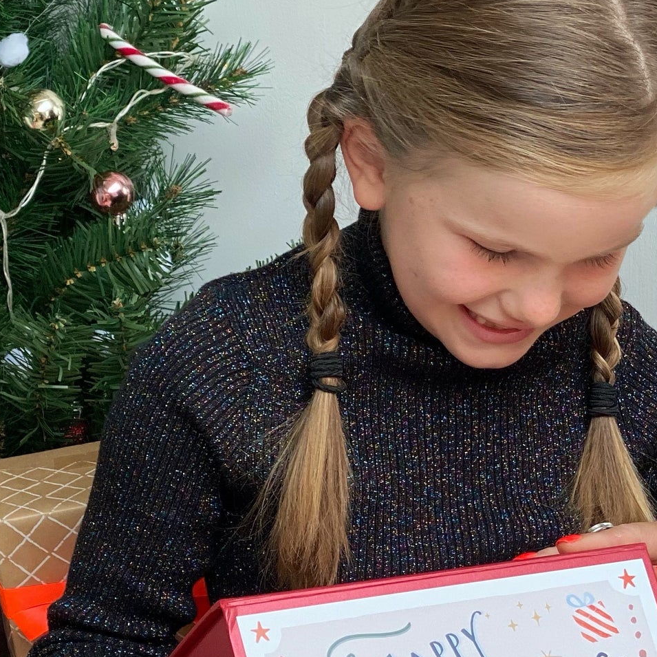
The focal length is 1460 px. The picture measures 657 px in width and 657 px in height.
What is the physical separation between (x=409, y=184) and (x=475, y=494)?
0.24 meters

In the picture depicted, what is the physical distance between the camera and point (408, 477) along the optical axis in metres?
1.01

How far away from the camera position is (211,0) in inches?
54.2

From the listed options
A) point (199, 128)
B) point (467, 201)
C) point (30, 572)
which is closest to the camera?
point (467, 201)

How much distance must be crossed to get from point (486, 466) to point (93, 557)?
279mm

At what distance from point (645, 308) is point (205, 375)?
0.47 metres

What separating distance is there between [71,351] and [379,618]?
2.12ft

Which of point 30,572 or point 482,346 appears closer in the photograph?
point 482,346

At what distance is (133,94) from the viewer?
1377 mm

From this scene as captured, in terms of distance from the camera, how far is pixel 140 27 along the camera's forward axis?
4.53 feet

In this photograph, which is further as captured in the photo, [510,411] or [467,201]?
[510,411]

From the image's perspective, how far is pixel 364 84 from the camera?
3.16ft

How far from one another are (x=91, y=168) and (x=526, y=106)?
605 millimetres

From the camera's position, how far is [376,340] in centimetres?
101

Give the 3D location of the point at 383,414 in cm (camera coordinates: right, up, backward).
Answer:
(4, -6, -102)

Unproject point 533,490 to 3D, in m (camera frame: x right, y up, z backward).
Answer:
(0.15, -0.12, -1.03)

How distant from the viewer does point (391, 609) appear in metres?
0.75

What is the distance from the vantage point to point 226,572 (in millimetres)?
1020

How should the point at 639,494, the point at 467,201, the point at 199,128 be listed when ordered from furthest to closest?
1. the point at 199,128
2. the point at 639,494
3. the point at 467,201

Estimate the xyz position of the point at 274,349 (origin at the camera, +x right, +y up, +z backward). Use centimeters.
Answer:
(-4, -1, -100)

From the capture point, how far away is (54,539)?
3.99ft

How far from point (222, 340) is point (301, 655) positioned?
30cm

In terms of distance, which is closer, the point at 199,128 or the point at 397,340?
the point at 397,340
